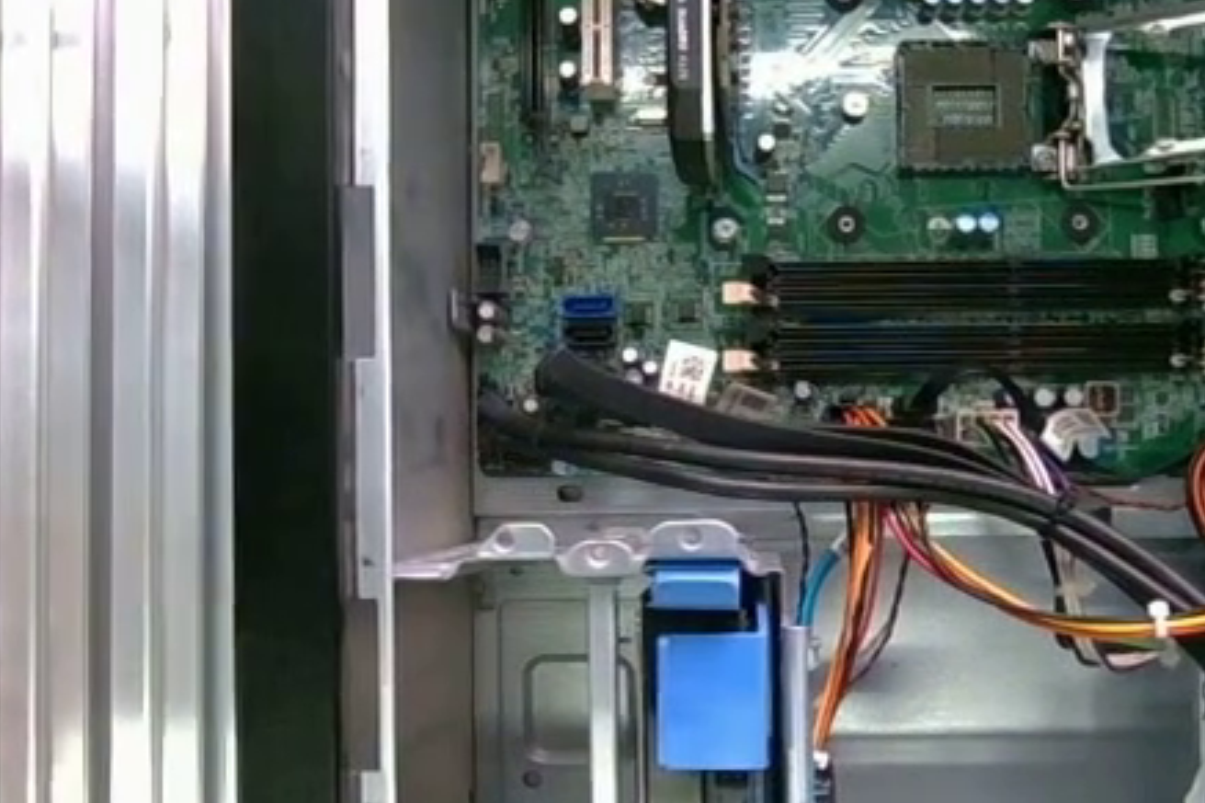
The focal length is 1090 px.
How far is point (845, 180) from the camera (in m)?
0.35
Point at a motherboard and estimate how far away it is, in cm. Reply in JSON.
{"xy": [795, 180], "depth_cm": 35.1}
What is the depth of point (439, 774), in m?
0.31
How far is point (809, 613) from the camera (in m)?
0.30
